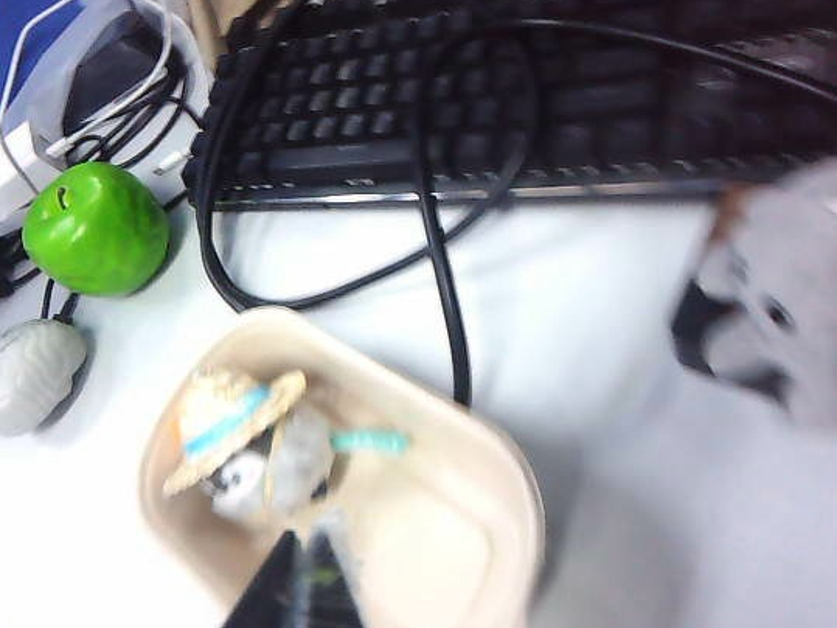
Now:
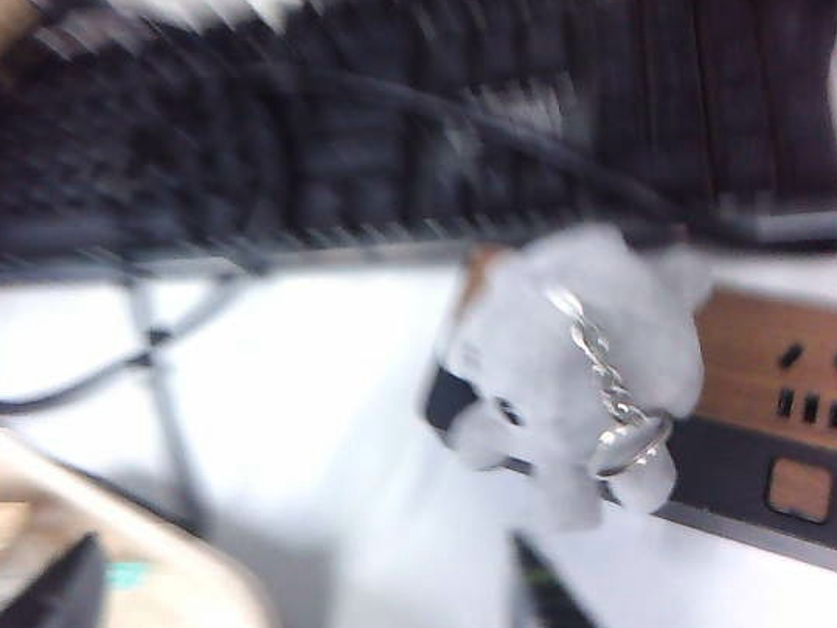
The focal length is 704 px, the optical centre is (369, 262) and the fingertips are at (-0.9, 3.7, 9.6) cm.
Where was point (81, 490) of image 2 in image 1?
[365, 360]
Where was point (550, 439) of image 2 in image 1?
[824, 341]
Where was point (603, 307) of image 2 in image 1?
out of view
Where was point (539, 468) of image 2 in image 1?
[801, 373]
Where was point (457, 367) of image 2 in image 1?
[715, 283]
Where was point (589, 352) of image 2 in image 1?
out of view
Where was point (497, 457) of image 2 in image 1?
[754, 365]
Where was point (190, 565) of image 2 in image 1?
[459, 424]
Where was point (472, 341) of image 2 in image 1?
[742, 253]
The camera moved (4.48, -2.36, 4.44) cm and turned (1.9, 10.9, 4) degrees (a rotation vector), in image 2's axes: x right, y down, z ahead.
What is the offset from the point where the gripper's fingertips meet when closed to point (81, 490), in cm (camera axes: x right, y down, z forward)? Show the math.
Match in image 1: (365, 360)
Lens distortion: small
Without the rotation = (365, 360) rotated by (-1.9, -10.9, -4) degrees = (237, 391)
Shift in x = 237 - 81 = 156 px
Pixels from centre = 237 - 369 = -132 px
Depth = (focal length * move right - pixels from centre * move ahead) / shift = (704 * 4.48 - (-132) * 4.44) / 156 = (3153.92 - (-586.08)) / 156 = 3740 / 156 = 24.0 cm
Right of the camera = (x - centre x) * depth / focal length = (81 - 369) * 24.0 / 704 = -9.8 cm
Down from the camera = (y - centre y) * depth / focal length = (490 - 262) * 24.0 / 704 = 7.8 cm
Offset = (right, down, depth) - fingertips = (-9.8, 7.8, 24.0) - (-0.9, 3.7, 9.6) = (-8.9, 4.1, 14.4) cm
Would closing now pinch that exact spot? no
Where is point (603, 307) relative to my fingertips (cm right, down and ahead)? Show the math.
Match in image 1: out of view, so can't triangulate
Depth ≈ 17.6 cm
Right of the camera = (x - centre x) * depth / focal length = (603 - 369) * 17.6 / 704 = 5.9 cm
Down from the camera = (y - centre y) * depth / focal length = (307 - 262) * 17.6 / 704 = 1.1 cm
Offset = (right, down, depth) - fingertips = (5.9, 1.1, 17.6) - (-0.9, 3.7, 9.6) = (6.8, -2.6, 8.0) cm
Would closing now pinch that exact spot? no
